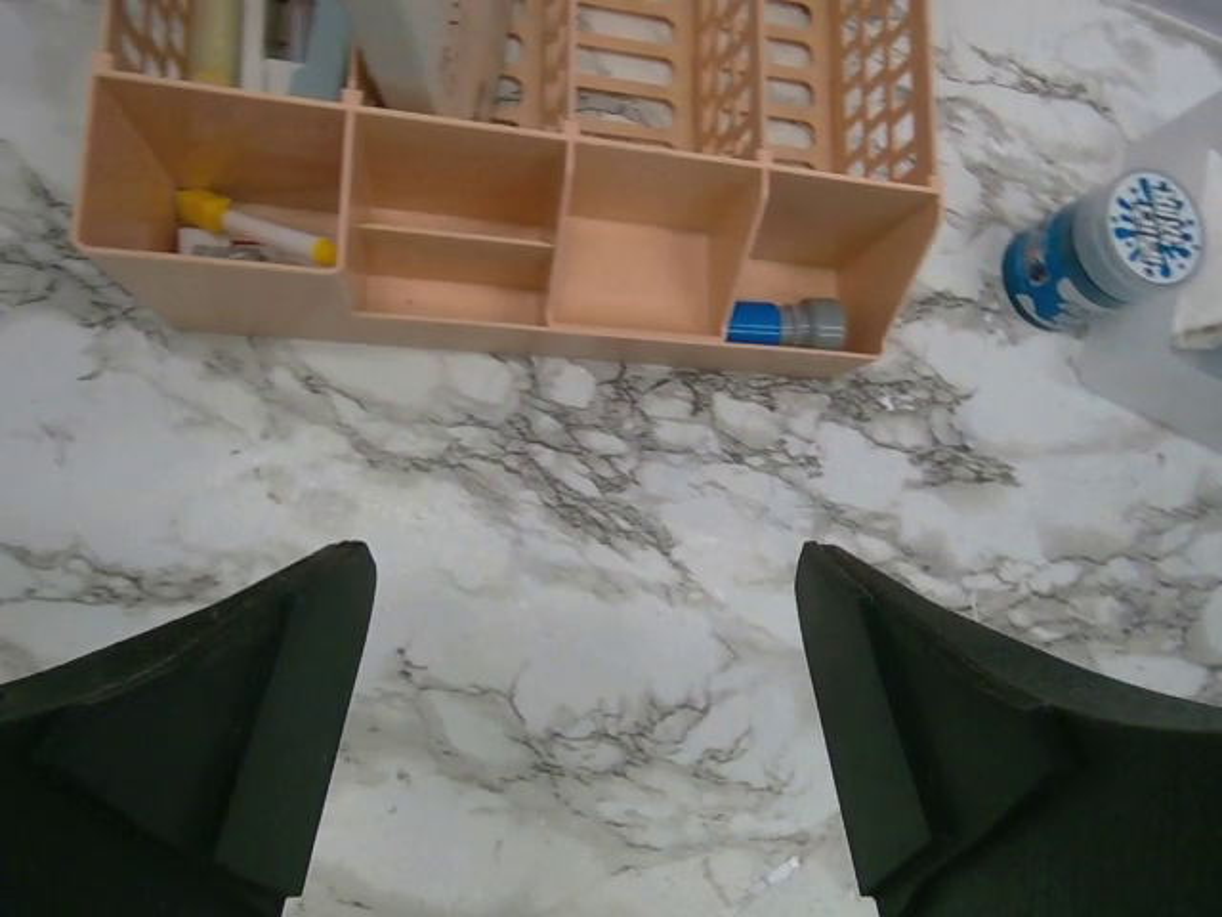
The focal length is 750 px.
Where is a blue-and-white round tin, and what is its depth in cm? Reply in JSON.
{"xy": [1127, 243], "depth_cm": 36.6}
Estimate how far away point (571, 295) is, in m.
0.34
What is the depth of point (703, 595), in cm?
36.7
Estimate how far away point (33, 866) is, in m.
0.06
